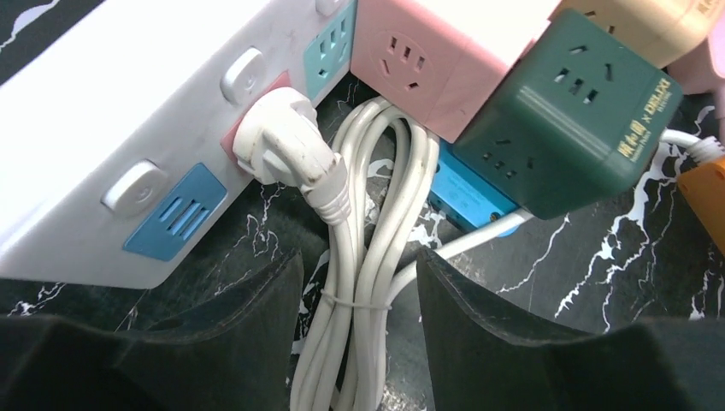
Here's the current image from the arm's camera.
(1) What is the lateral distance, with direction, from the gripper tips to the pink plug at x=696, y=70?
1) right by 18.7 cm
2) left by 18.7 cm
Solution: 1
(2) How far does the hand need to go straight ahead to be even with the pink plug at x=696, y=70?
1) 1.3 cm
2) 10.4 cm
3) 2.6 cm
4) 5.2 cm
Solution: 2
